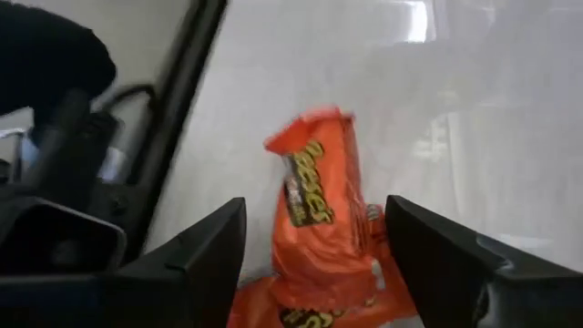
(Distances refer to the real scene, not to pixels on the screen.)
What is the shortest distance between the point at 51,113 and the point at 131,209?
0.142ft

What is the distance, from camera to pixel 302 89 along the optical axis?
0.144 metres

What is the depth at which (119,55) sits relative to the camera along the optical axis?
162 mm

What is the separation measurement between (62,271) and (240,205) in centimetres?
5.4

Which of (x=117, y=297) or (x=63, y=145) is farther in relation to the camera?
(x=63, y=145)

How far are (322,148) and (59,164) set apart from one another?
3.25 inches

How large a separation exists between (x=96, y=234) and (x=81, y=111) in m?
0.043

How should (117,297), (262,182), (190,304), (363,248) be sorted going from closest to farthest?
1. (117,297)
2. (190,304)
3. (363,248)
4. (262,182)

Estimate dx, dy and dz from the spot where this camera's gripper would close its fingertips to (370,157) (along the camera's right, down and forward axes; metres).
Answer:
(0.023, -0.021, 0.017)

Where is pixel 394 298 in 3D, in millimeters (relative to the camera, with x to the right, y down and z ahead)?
(30, 39, 85)

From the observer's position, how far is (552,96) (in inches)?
5.19

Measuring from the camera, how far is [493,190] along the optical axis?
116mm

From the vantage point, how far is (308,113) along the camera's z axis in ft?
0.451

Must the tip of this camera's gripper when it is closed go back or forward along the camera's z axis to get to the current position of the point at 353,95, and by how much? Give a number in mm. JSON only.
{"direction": "forward", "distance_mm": 31}

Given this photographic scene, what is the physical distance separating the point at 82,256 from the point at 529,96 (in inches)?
7.37

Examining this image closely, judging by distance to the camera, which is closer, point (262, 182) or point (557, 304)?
point (557, 304)

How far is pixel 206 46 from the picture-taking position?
0.160m

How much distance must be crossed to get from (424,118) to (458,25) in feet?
0.206

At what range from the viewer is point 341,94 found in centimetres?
14.1

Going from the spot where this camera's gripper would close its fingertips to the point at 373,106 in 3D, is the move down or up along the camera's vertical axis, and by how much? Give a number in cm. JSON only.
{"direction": "up", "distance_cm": 4.5}

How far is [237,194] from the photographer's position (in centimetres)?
12.3

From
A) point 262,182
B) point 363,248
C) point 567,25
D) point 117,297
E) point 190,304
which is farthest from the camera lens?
point 567,25

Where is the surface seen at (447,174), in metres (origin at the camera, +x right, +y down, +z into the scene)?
(0.064, 0.004, 0.120)

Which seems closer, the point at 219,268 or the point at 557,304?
the point at 557,304

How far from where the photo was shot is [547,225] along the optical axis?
109mm

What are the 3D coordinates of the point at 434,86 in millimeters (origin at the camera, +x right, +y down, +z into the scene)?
(68, -37, 139)

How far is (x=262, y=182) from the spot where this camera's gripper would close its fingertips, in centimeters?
2.9
